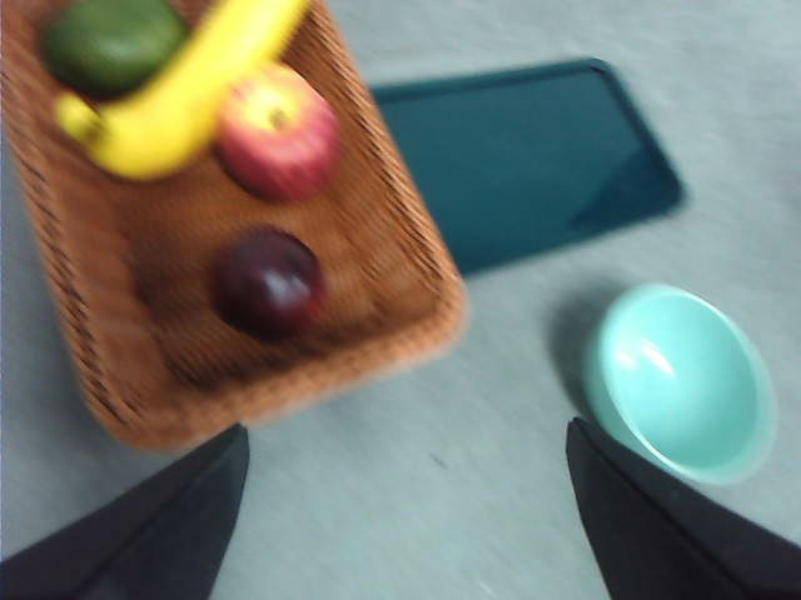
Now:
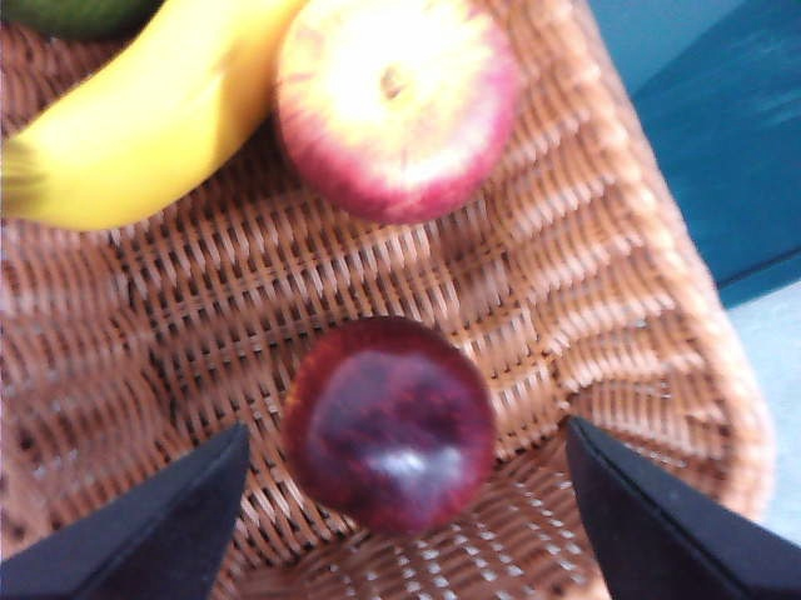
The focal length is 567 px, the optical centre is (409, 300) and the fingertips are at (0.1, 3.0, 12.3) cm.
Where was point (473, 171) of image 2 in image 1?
[317, 161]
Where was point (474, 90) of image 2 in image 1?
[315, 122]
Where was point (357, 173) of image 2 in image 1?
[260, 156]
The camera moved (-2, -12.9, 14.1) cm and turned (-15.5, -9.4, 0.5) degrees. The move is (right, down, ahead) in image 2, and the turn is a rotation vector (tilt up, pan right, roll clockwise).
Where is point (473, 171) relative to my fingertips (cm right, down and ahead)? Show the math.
Same point in image 1: (317, 161)
Lens distortion: small
Corrected for the turn = (317, 161) rotated by (15.5, 9.4, -0.5) degrees = (404, -14)
Shift in y = -14 − 171 = -185 px
Pixels from centre = -14 − 300 = -314 px
Depth = (focal length × move down − pixels from centre × move ahead) / shift = (567 × (-12.9) − (-314) × 14.1) / (-185) = (-7314.3 − (-4427.4)) / (-185) = -2886.9 / (-185) = 15.6 cm
Right of the camera = (x − centre x) × depth / focal length = (473 − 409) × 15.6 / 567 = 1.8 cm
Down from the camera = (y − centre y) × depth / focal length = (171 − 300) × 15.6 / 567 = -3.5 cm
Offset = (right, down, depth) − fingertips = (1.8, -3.5, 15.6) − (0.1, 3.0, 12.3) = (1.7, -6.5, 3.3) cm
Would the fingertips close on that exact spot? no
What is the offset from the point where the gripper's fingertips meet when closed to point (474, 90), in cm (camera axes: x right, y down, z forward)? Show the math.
Same point in image 1: (315, 122)
Lens distortion: small
Corrected for the turn = (315, 122) rotated by (15.5, 9.4, -0.5) degrees = (401, -62)
Shift in y = -62 − 90 = -152 px
Pixels from centre = -62 − 300 = -362 px
Depth = (focal length × move down − pixels from centre × move ahead) / shift = (567 × (-12.9) − (-362) × 14.1) / (-152) = (-7314.3 − (-5104.2)) / (-152) = -2210.1 / (-152) = 14.5 cm
Right of the camera = (x − centre x) × depth / focal length = (474 − 409) × 14.5 / 567 = 1.7 cm
Down from the camera = (y − centre y) × depth / focal length = (90 − 300) × 14.5 / 567 = -5.4 cm
Offset = (right, down, depth) − fingertips = (1.7, -5.4, 14.5) − (0.1, 3.0, 12.3) = (1.6, -8.4, 2.2) cm
Would the fingertips close on that exact spot? no
